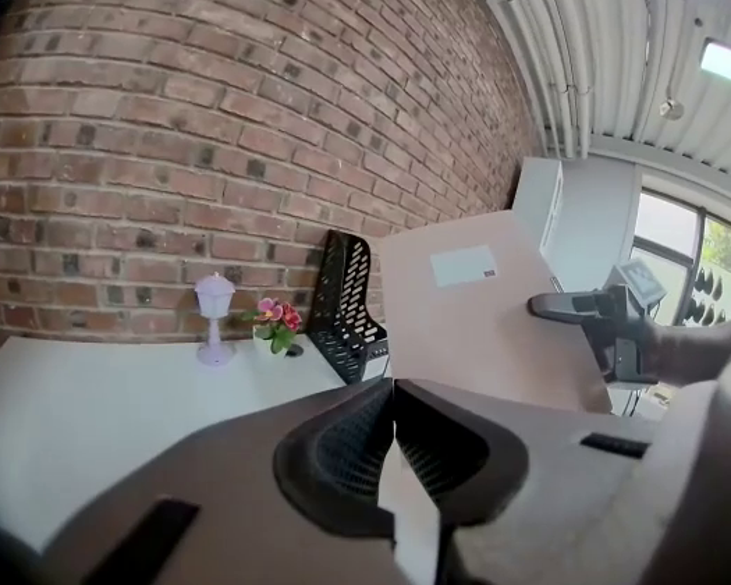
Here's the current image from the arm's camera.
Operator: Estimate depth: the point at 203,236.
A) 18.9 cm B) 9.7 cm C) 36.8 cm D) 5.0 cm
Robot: C
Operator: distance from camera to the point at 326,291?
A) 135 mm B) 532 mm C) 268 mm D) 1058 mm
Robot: B
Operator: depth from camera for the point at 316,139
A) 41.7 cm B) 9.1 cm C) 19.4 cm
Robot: A
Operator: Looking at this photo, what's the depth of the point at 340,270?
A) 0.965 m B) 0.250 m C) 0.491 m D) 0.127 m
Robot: C
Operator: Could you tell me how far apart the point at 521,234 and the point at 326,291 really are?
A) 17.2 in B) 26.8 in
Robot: A
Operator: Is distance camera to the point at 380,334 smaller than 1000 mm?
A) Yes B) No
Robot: A
